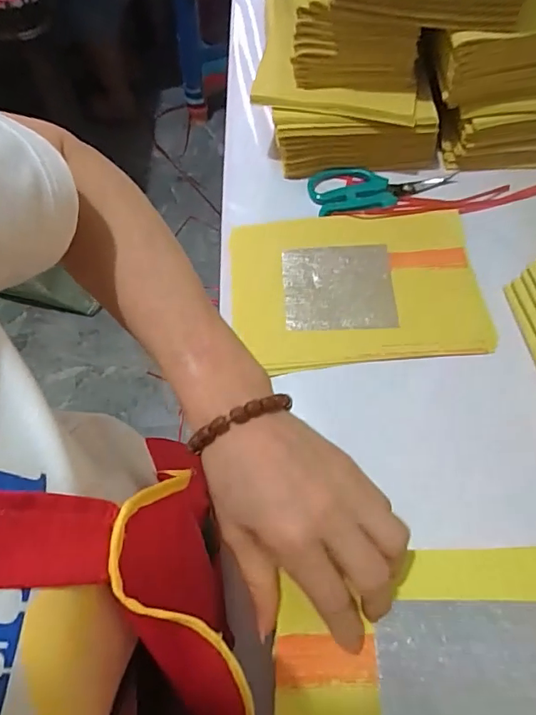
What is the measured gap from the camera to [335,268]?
18.91 inches

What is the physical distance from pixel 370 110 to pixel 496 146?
0.466ft

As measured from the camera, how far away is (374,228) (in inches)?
19.54

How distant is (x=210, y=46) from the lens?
170.4 centimetres

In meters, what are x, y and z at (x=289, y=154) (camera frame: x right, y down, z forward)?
(0.022, -0.210, 0.512)

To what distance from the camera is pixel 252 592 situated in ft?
0.822

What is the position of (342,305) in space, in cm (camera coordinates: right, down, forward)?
(7.0, -4.8, 46.5)

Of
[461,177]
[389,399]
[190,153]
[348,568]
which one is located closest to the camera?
[348,568]

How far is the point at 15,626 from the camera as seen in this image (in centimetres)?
13.2

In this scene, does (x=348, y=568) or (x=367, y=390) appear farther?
(x=367, y=390)

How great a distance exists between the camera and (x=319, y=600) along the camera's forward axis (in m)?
0.231

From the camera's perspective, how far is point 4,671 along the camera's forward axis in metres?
0.127

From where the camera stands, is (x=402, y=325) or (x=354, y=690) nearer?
(x=354, y=690)

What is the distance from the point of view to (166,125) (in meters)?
1.842

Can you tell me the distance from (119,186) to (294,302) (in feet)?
0.677

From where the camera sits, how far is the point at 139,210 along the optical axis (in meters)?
0.305

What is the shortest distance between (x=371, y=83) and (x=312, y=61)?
6.2cm

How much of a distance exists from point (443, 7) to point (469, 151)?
0.478ft

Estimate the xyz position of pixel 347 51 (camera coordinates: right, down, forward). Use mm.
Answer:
(74, -285, 461)

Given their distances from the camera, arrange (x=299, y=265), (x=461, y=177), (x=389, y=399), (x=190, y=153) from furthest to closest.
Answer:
(x=190, y=153)
(x=461, y=177)
(x=299, y=265)
(x=389, y=399)

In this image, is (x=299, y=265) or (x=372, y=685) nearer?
(x=372, y=685)

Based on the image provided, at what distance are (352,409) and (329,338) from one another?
0.229 feet

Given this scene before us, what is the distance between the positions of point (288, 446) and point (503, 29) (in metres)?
0.423
